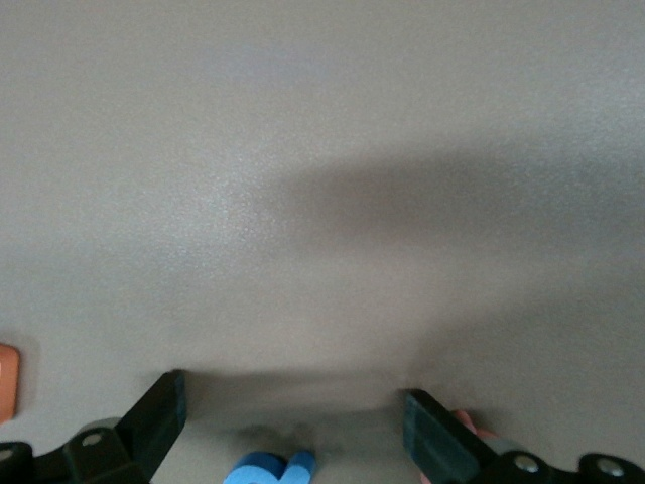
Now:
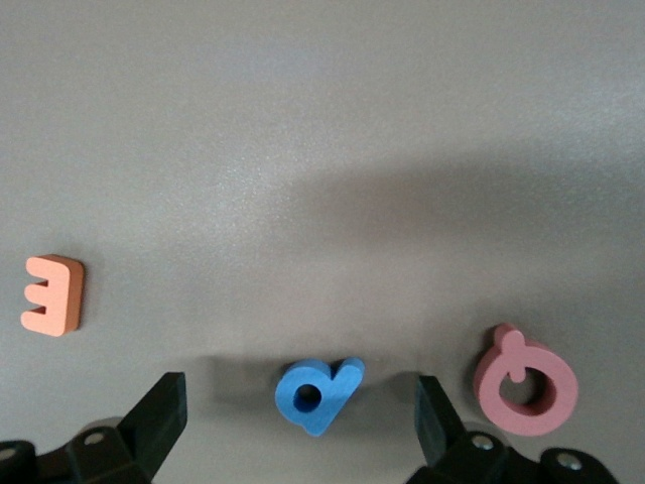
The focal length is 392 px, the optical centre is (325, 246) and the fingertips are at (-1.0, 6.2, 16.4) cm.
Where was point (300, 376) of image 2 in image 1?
[246, 475]
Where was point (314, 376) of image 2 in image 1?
[261, 476]
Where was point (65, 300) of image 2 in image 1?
out of view
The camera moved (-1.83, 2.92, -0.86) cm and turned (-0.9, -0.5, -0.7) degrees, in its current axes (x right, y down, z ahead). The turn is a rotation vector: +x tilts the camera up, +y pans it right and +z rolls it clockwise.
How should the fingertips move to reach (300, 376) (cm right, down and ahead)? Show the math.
Match in image 1: (246, 475)
Lens distortion: small
Corrected for the turn = (246, 475) rotated by (0.9, 0.5, 0.7) degrees = (248, 465)
Parallax in y = 465 - 376 = 89 px
Pixels from centre = 465 - 246 = 219 px
Depth = (focal length · move down - pixels from centre · move ahead) / parallax = (392 · 2.92 - 219 · (-0.86)) / 89 = (1144.64 - (-188.34)) / 89 = 1332.98 / 89 = 15.0 cm
Right of the camera = (x - centre x) · depth / focal length = (300 - 325) · 15.0 / 392 = -1.0 cm
Down from the camera = (y - centre y) · depth / focal length = (376 - 246) · 15.0 / 392 = 5.0 cm
From the fingertips = (right, down, depth) - fingertips = (-1.0, 5.0, 15.0) - (-1.0, 6.2, 16.4) = (0.0, -1.2, -1.4) cm
Between the fingers? maybe
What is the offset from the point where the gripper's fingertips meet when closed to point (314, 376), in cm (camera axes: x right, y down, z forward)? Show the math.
Match in image 1: (261, 476)
Lens distortion: small
Corrected for the turn = (261, 476) rotated by (0.9, 0.5, 0.7) degrees = (262, 467)
Parallax in y = 467 - 376 = 91 px
Pixels from centre = 467 - 246 = 221 px
Depth = (focal length · move down - pixels from centre · move ahead) / parallax = (392 · 2.92 - 221 · (-0.86)) / 91 = (1144.64 - (-190.06)) / 91 = 1334.7 / 91 = 14.7 cm
Right of the camera = (x - centre x) · depth / focal length = (314 - 325) · 14.7 / 392 = -0.4 cm
Down from the camera = (y - centre y) · depth / focal length = (376 - 246) · 14.7 / 392 = 4.9 cm
From the fingertips = (right, down, depth) - fingertips = (-0.4, 4.9, 14.7) - (-1.0, 6.2, 16.4) = (0.6, -1.3, -1.7) cm
Between the fingers? maybe
